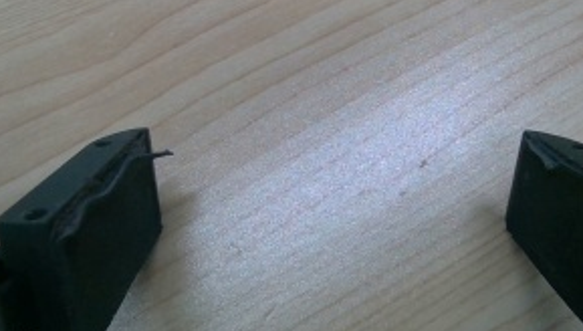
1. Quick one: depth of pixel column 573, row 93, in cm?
I'd say 11.6 centimeters.
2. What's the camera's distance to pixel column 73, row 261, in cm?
Roughly 6.5 centimeters.
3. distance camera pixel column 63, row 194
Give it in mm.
67 millimeters, roughly.
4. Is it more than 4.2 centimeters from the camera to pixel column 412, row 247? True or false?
true
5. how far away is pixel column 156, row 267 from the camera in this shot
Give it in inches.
Pixel column 156, row 267 sits about 3.9 inches away.
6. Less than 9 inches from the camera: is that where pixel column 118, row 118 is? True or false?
true
